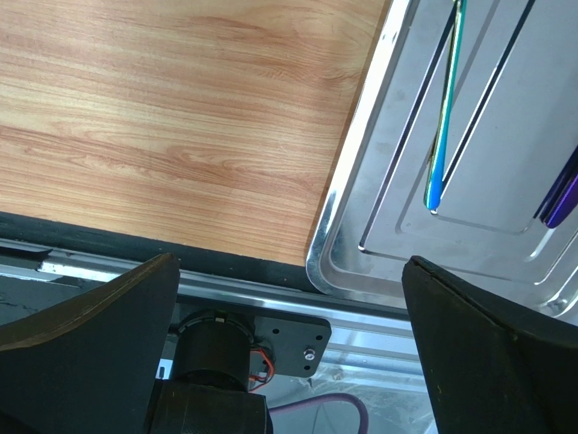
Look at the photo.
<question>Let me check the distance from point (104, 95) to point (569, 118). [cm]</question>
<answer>Roughly 31.9 cm.</answer>
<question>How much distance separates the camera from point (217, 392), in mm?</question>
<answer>I'd say 239 mm.</answer>
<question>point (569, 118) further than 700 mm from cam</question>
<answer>No</answer>
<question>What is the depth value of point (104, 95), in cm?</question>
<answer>Roughly 25.1 cm from the viewpoint.</answer>
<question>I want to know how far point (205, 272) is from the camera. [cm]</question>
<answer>About 33.0 cm from the camera.</answer>
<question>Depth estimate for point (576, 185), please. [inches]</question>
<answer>Its depth is about 11.5 in.</answer>
